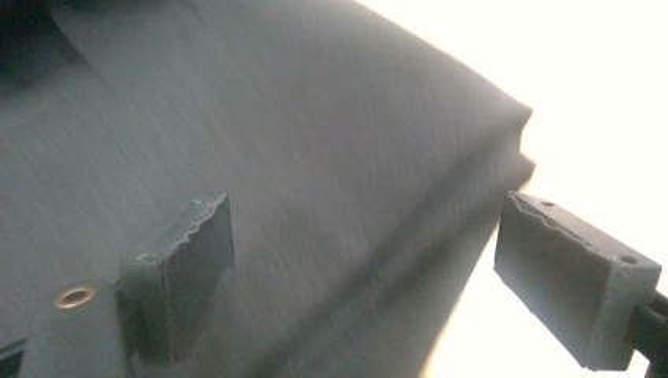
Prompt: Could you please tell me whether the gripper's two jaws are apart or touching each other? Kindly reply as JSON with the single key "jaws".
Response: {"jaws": "apart"}

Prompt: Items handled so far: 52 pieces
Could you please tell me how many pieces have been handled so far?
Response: 52 pieces

Prompt: Which would the camera see as farther away: the spot at x=315, y=158 or the spot at x=512, y=246?
Response: The spot at x=315, y=158 sits farther back.

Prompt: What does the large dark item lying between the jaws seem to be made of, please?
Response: Fabric

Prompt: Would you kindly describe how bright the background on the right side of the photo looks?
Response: Very bright, overexposed

